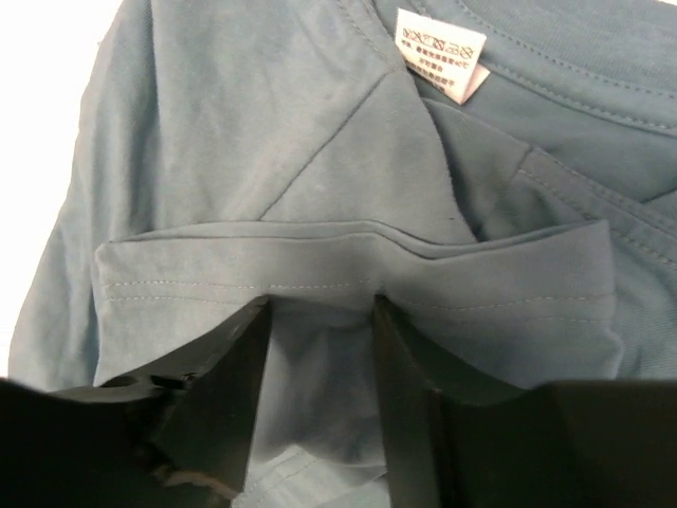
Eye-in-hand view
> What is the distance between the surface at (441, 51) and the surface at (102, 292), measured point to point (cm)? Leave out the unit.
16.0
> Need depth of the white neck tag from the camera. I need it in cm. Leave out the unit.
11.8
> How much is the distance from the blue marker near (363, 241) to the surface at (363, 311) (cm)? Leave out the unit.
not found
